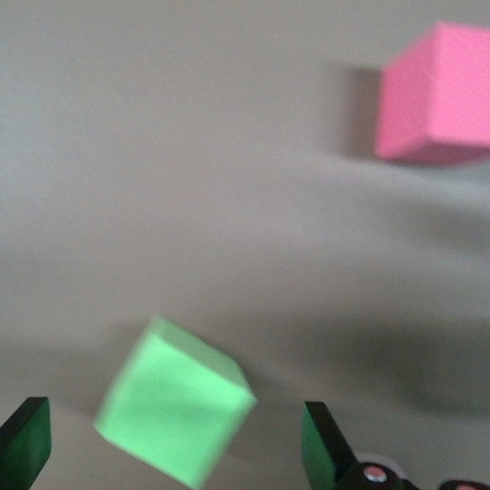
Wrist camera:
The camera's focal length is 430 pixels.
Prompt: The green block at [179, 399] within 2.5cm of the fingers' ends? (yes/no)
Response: No

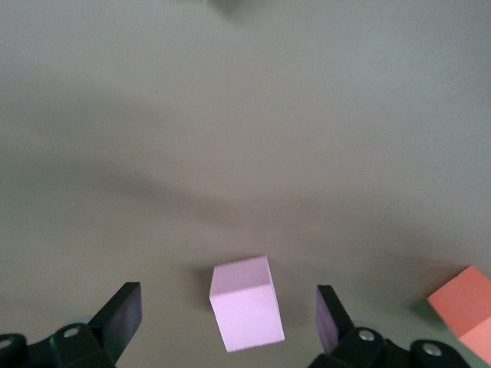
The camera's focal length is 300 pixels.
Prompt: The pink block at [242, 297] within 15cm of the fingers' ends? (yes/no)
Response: Yes

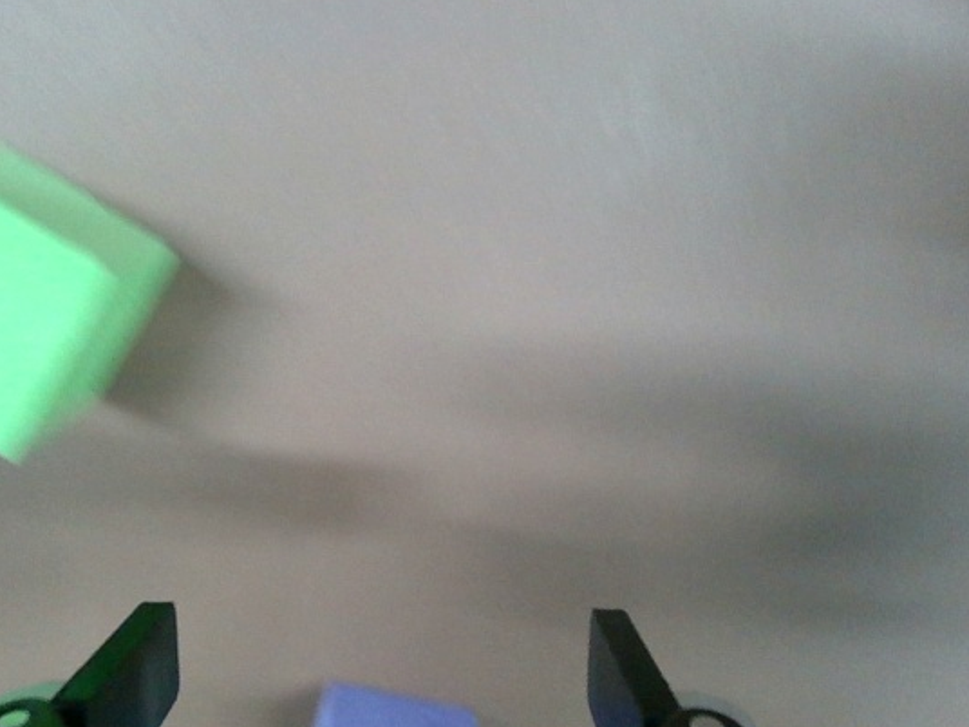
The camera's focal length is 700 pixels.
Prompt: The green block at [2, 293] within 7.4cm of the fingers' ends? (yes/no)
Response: No

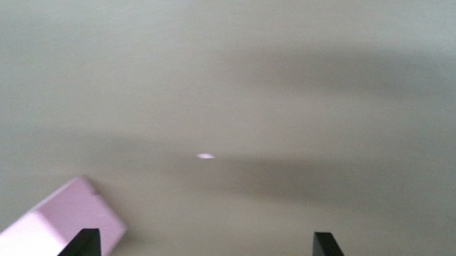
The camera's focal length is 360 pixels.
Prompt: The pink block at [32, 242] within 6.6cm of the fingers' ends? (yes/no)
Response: No

